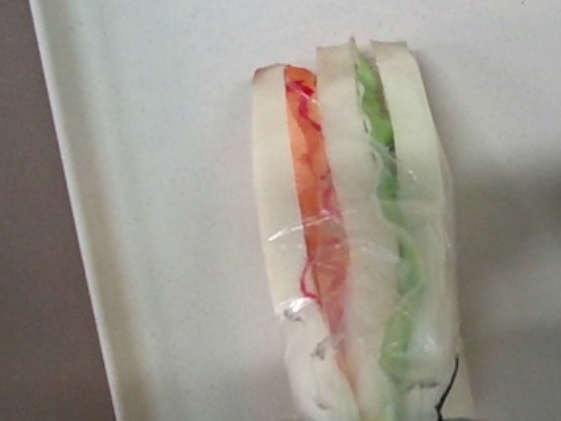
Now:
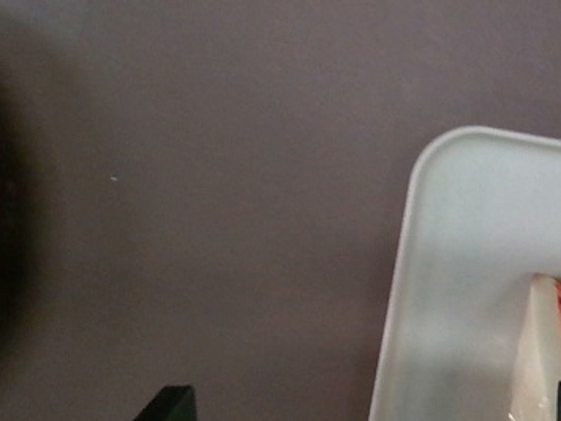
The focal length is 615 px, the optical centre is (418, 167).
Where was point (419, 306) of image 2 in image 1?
[126, 176]
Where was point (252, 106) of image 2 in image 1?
out of view
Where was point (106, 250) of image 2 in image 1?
out of view
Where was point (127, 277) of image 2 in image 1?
out of view
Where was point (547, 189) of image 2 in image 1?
out of view
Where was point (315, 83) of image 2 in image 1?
out of view
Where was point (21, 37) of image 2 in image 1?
out of view
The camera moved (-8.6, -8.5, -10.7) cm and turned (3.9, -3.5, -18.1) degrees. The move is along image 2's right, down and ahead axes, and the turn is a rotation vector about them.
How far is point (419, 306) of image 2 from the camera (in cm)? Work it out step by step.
Match in image 1: (126, 176)
Lens distortion: small
Corrected for the turn = (126, 176) rotated by (-3.9, 3.5, 18.1) degrees = (175, 133)
Parallax in x = 175 - 419 = -244 px
Pixels from centre = 175 - 418 = -243 px
Depth = (focal length * move right - pixels from centre * move ahead) / parallax = (615 * (-8.6) - (-243) * (-10.7)) / (-244) = (-5289 - 2600.1) / (-244) = -7889.1 / (-244) = 32.3 cm
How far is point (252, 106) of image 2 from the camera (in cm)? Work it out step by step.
Match in image 1: out of view, so can't triangulate
Depth: about 33.7 cm
